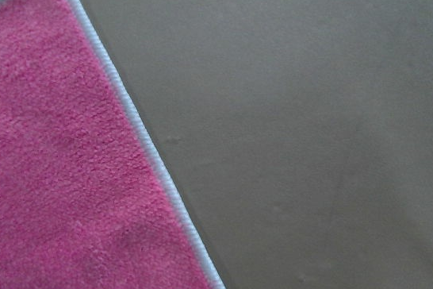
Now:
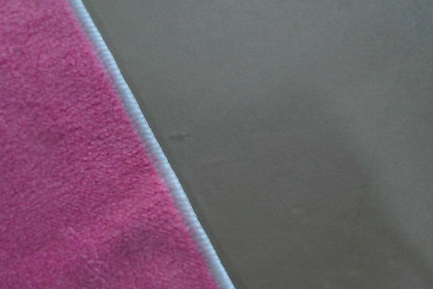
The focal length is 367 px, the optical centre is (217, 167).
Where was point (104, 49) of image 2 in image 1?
[109, 64]
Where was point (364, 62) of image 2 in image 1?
[341, 77]
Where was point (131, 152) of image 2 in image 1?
[131, 156]
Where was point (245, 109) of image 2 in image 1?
[233, 118]
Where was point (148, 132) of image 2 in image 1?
[147, 138]
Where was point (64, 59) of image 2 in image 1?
[74, 72]
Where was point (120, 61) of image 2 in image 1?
[123, 74]
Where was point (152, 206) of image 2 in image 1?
[149, 203]
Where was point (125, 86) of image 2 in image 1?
[127, 97]
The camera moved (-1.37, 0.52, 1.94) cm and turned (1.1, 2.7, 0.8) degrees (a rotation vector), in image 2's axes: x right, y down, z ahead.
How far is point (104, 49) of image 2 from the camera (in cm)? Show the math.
Match in image 1: (109, 64)
Lens distortion: small
With the camera's turn undone = (109, 64) rotated by (-1.1, -2.7, -0.8) degrees = (89, 72)
Parallax in y = 72 − 49 = 23 px
Pixels from centre = 72 − 167 = -95 px
Depth = (focal length × move down − pixels from centre × move ahead) / parallax = (367 × 0.52 − (-95) × 1.94) / 23 = (190.84 − (-184.3)) / 23 = 375.14 / 23 = 16.3 cm
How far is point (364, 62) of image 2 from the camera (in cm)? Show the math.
Match in image 1: (341, 77)
Lens distortion: small
With the camera's turn undone = (341, 77) rotated by (-1.1, -2.7, -0.8) degrees = (320, 84)
Parallax in x = 320 − 364 = -44 px
Pixels from centre = 320 − 217 = 103 px
Depth = (focal length × move right − pixels from centre × move ahead) / parallax = (367 × (-1.37) − 103 × 1.94) / (-44) = (-502.79 − 199.82) / (-44) = -702.61 / (-44) = 16.0 cm
